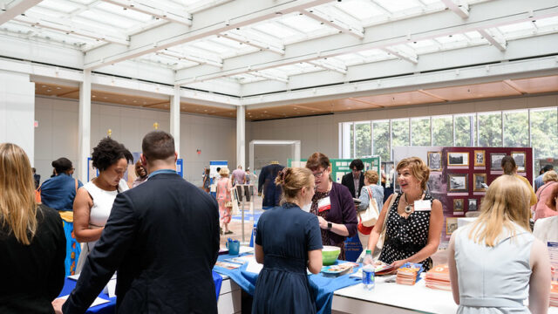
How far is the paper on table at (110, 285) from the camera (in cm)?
233.6
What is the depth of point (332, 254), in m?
2.932
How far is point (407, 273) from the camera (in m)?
2.584
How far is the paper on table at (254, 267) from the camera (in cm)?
296.4
